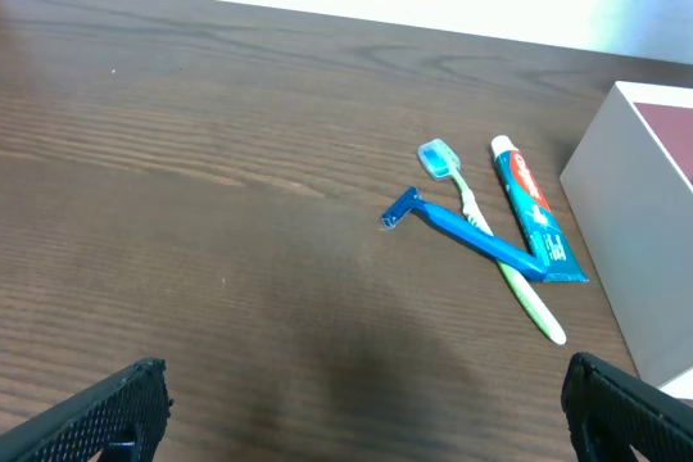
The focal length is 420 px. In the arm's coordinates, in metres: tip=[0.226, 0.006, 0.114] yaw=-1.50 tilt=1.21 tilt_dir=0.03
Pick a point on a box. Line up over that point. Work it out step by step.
Box: at (678, 256)
Where the gripper would land: below the picture
Gap right in the picture ≈ 0.182 m
Gap up in the picture ≈ 0.102 m
Picture right, in the arm's axes = (cos(yaw), sin(yaw)) = (cos(-1.50), sin(-1.50)) = (0.071, -0.997)
Picture up, in the arm's axes = (-sin(yaw), cos(yaw)) = (0.997, 0.071)
Move = gap right * picture right + gap up * picture up = 0.182 * (0.071, -0.997) + 0.102 * (0.997, 0.071) = (0.115, -0.174) m
Target = tip + move = (0.226, 0.006) + (0.115, -0.174) = (0.341, -0.168) m
Length of the move = sqrt(0.115^2 + (-0.174)^2) = 0.209 m
Lined up before the move (within 0.02 m)? 0.209 >= 0.02, so no
